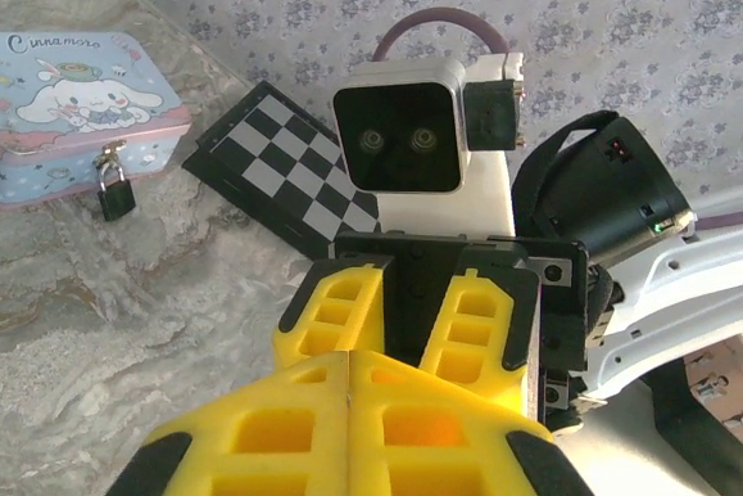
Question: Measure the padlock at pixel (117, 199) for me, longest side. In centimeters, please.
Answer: I'd put the padlock at pixel (117, 199) at 5.4 cm.

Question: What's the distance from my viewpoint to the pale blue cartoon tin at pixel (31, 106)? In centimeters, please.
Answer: Roughly 39.2 cm.

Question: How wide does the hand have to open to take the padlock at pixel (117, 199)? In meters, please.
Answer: Somewhere near 0.029 m.

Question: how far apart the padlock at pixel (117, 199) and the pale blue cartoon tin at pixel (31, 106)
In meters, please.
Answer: 0.105 m

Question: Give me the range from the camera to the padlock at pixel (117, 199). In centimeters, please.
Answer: Around 45.3 cm.

